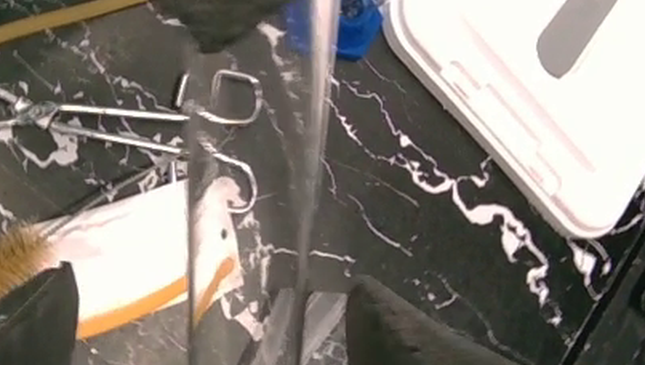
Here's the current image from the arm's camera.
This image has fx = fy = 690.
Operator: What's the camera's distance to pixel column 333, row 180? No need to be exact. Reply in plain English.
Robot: Relative to the camera, pixel column 333, row 180 sits at a depth of 40cm.
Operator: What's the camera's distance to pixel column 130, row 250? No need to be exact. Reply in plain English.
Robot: Relative to the camera, pixel column 130, row 250 sits at a depth of 33cm.
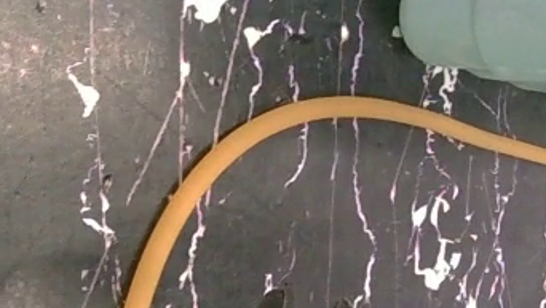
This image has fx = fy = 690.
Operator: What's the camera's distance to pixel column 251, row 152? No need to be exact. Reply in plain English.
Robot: Relative to the camera, pixel column 251, row 152 sits at a depth of 23cm.
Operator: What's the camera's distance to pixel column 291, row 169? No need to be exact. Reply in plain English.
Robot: Relative to the camera, pixel column 291, row 169 sits at a depth of 24cm.
